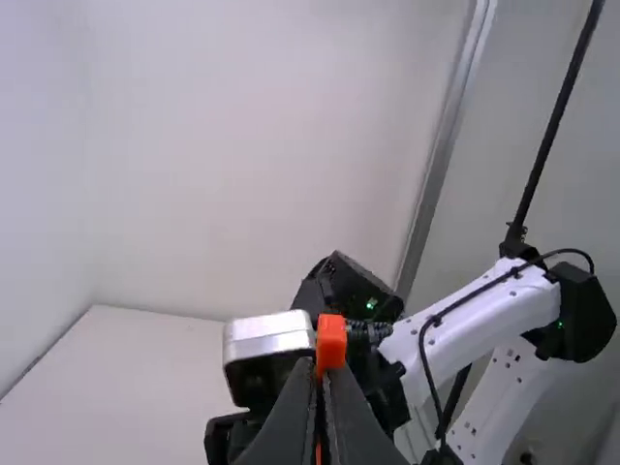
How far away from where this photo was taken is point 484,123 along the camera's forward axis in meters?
0.857

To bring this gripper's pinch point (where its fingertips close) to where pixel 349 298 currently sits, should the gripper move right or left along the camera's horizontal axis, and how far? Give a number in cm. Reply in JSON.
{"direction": "right", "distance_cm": 2.2}

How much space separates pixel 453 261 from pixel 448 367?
0.655 meters

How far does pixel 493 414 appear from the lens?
0.432 meters

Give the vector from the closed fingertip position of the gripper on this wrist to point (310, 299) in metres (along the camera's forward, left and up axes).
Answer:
(0.181, 0.006, -0.012)

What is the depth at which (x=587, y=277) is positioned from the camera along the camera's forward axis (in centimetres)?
35.2

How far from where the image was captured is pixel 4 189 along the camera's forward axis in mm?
613

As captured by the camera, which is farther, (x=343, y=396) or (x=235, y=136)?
(x=235, y=136)

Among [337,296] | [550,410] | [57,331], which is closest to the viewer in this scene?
[337,296]

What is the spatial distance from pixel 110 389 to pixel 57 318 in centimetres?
23.7

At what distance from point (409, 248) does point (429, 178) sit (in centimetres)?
17.6

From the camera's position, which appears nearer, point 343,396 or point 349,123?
point 343,396

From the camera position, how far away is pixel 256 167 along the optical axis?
34.86 inches

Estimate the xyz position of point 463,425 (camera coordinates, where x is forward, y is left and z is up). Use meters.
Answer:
(0.460, -0.178, -0.233)

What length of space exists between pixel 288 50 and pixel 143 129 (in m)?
0.366

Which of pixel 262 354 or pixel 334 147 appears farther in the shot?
pixel 334 147

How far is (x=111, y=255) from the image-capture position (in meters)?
0.934

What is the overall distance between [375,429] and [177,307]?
1.019 metres

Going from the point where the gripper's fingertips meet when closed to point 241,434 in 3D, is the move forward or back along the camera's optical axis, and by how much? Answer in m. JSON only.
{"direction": "forward", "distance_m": 0.100}

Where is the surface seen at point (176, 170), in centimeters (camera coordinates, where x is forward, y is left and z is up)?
(87.9, 33.0, 15.2)

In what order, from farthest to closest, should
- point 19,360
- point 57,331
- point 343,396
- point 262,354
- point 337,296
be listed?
point 57,331
point 19,360
point 337,296
point 262,354
point 343,396

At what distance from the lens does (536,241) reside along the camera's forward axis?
0.974m

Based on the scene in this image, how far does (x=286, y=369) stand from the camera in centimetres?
17.5

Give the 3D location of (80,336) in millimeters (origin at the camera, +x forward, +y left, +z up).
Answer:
(841, 533, -226)

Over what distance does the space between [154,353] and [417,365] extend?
27.53 inches

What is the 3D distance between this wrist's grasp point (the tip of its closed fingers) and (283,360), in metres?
0.081

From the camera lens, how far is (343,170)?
89.8 centimetres
